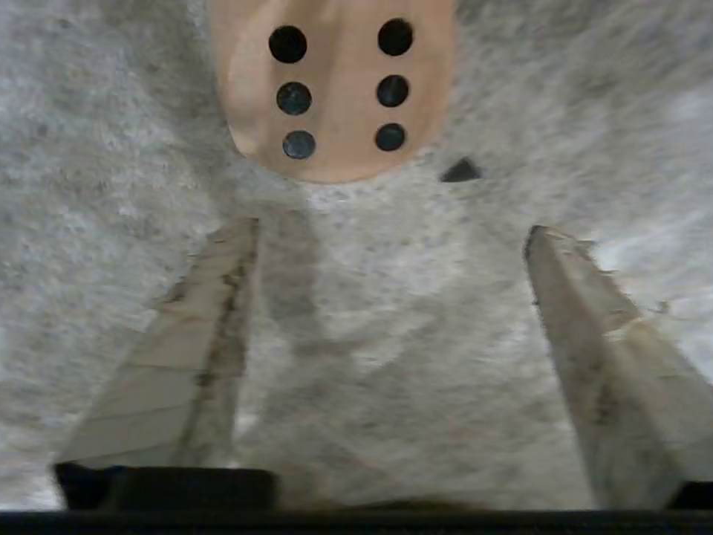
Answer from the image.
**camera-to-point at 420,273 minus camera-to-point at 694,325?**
approximately -2.2 inches

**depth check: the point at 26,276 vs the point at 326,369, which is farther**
the point at 326,369

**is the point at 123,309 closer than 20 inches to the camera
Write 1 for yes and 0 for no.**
1

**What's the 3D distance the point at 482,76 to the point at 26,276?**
approximately 7.2 inches

